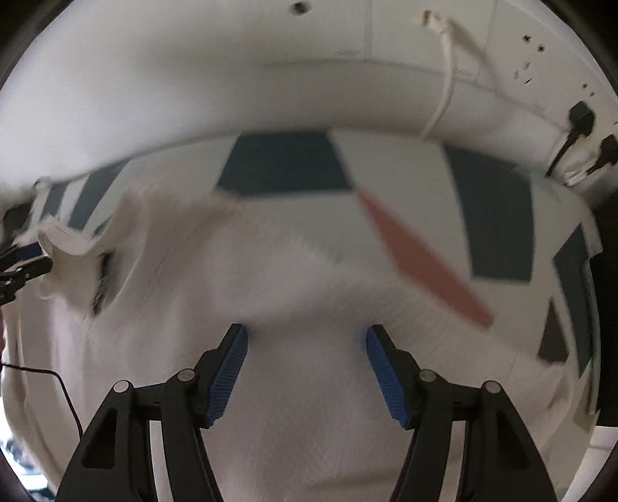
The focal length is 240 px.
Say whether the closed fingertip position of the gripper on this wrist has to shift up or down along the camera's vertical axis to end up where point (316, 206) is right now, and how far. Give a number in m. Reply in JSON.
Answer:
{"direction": "up", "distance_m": 0.074}

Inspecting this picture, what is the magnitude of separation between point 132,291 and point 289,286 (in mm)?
112

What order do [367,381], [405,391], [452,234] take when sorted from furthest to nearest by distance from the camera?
[452,234]
[367,381]
[405,391]

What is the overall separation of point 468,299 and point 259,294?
0.438 ft

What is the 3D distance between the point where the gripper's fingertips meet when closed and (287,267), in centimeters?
3.4

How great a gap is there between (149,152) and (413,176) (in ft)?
0.903

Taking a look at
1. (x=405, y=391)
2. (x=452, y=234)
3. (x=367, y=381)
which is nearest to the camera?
(x=405, y=391)

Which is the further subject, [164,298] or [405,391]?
[164,298]

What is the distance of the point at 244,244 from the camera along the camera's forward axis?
14.1 cm

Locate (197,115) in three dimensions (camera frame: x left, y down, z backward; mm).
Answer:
(104, -136, -178)

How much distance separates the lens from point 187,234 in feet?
0.471

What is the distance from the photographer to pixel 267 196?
0.564 feet

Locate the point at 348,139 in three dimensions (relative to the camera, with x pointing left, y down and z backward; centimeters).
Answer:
(-3.6, -10.2, -18.3)

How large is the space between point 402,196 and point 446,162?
0.062 m

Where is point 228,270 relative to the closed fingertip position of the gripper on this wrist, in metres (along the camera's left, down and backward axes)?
(0.047, -0.030, -0.005)

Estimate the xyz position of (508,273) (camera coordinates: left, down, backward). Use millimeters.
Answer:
(-157, 12, -134)

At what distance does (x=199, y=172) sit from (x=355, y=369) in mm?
199

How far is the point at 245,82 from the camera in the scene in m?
0.150

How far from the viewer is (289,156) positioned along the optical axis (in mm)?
183

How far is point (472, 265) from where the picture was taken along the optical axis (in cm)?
13.9

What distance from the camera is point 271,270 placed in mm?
133

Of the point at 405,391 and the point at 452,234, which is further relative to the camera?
the point at 452,234

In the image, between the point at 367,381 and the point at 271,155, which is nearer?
the point at 367,381

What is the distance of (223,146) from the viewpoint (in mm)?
196

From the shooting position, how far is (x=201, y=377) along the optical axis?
2.73 inches

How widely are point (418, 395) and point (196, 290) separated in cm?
12.6

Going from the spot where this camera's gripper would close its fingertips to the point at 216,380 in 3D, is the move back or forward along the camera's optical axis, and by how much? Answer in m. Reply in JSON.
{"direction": "back", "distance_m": 0.059}
